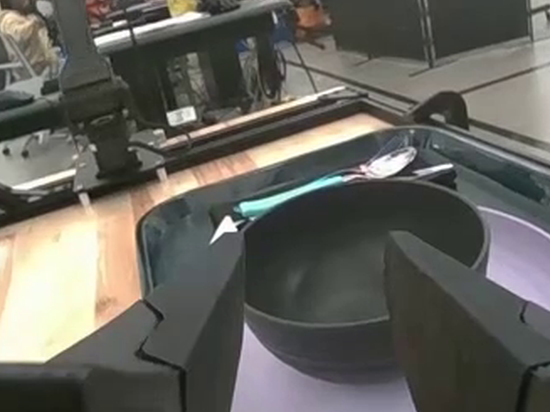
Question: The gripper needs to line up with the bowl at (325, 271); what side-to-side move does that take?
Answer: 1.3 inches to the right.

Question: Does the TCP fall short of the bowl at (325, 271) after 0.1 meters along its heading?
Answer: Yes.

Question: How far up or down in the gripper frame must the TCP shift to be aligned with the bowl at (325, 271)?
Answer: 5.7 inches down.

